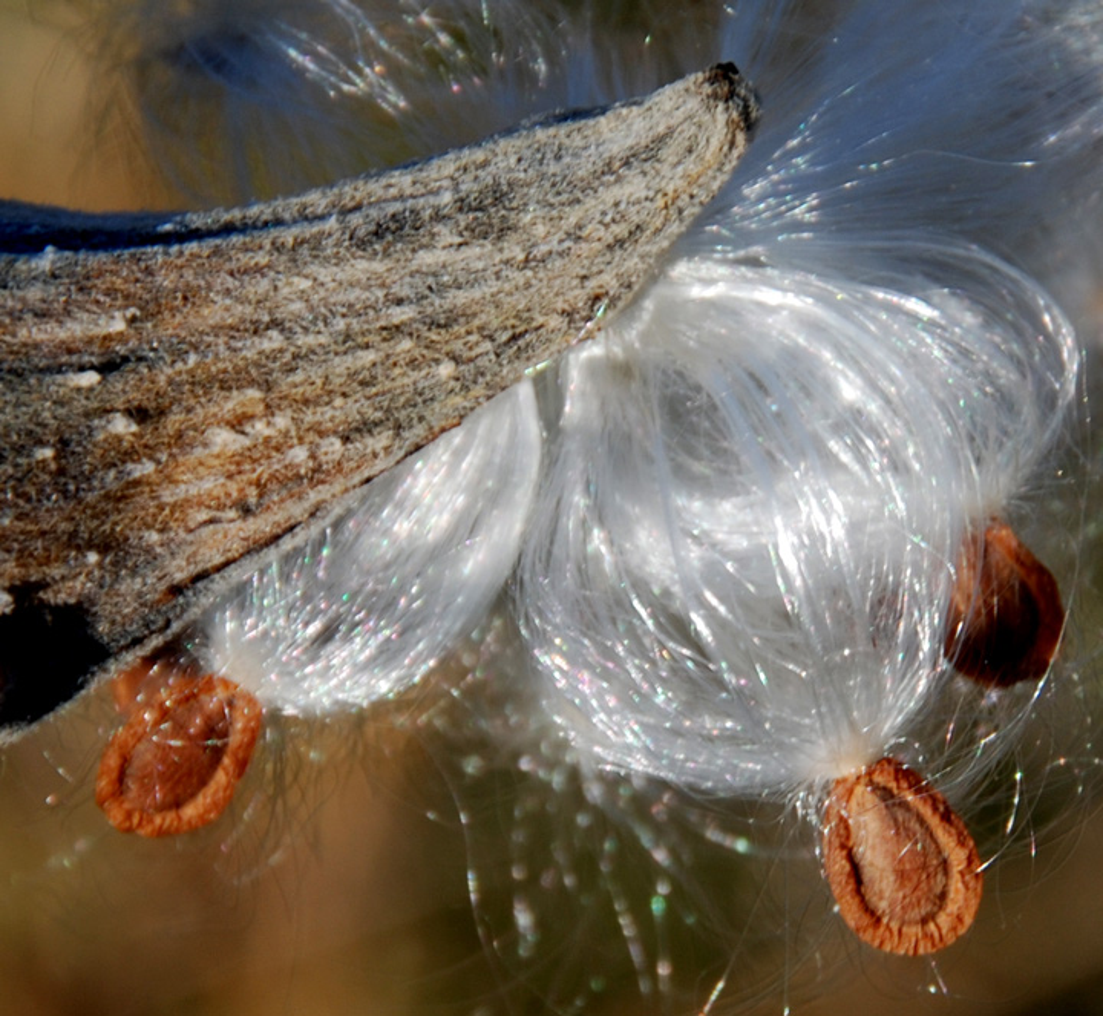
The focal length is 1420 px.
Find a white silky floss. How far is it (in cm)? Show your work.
Location: (388, 572)
Edge pixels: (253, 691), (538, 440)
Size in the image = √((538 − 253)² + (691 − 440)²) = 380 px
True size ≈ 1.5 cm
Distance = focal length × true size ÷ size in the image = 1420 × 1.5 ÷ 380 = 5.6 cm
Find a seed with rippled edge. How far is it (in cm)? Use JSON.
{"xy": [900, 860], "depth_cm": 5.6}
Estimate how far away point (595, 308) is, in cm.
5.1
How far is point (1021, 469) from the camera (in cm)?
5.6
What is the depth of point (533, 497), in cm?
5.7
